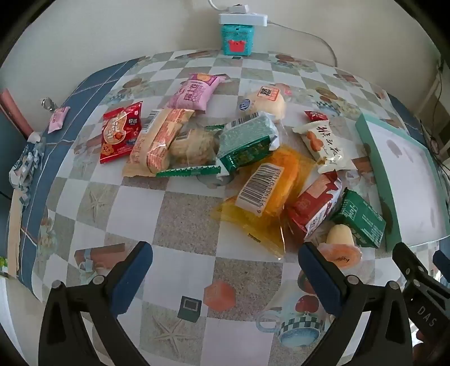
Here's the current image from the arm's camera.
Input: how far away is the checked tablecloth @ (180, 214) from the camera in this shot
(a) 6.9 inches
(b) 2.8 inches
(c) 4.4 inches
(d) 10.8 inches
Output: a
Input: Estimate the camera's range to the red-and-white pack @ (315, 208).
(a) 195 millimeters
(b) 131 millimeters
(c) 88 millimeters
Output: b
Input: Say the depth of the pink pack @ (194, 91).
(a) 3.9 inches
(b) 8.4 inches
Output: b
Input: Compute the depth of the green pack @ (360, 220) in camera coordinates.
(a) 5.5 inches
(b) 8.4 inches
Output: a
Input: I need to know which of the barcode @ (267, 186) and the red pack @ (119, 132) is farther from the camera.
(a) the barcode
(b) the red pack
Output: b
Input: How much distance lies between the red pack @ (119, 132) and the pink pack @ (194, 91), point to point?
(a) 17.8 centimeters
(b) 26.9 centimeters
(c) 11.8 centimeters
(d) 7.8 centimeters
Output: c
